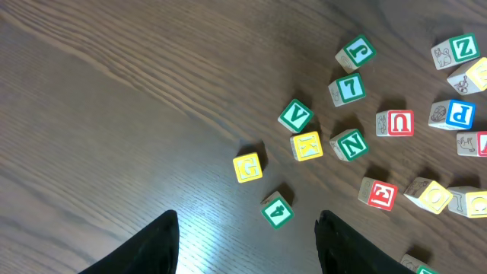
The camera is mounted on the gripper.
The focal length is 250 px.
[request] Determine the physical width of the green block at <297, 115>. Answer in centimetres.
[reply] Looks like 3.0 centimetres.
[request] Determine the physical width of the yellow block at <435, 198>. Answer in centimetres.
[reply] Looks like 3.1 centimetres.
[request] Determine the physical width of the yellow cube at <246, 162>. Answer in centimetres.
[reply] Looks like 3.0 centimetres.
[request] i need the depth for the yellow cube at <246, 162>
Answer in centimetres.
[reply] It's about 29.5 centimetres away.
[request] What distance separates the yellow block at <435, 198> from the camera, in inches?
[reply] It's roughly 11.3 inches from the lens.
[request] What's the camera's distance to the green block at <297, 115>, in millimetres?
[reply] The camera is 294 millimetres from the green block at <297, 115>.
